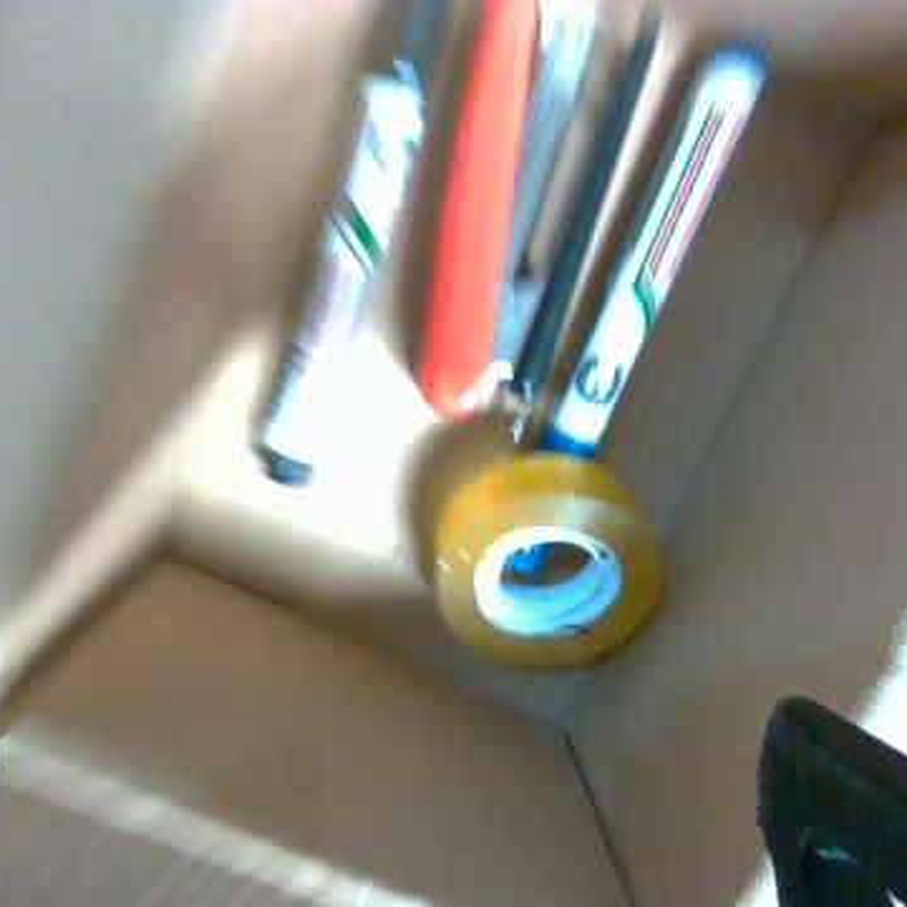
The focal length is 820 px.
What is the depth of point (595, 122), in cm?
21.3
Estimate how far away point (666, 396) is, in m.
0.226
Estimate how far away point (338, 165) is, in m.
0.220
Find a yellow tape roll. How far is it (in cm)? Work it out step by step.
Position in the image: (545, 500)
Opposite edges: (440, 591), (654, 533)
Apparent span = √((654 − 440)² + (591 − 533)²) = 222 px
Actual span ≈ 5.6 cm
Depth = focal length × actual span / apparent span = 820 × 5.6 / 222 = 20.7 cm
